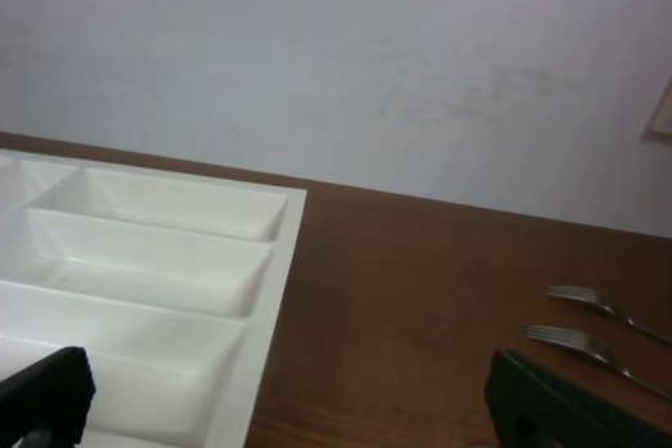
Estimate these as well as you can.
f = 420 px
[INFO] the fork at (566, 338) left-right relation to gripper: right
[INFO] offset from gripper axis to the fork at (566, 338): right: 243 millimetres; down: 173 millimetres
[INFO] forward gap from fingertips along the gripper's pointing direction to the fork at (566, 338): 209 millimetres
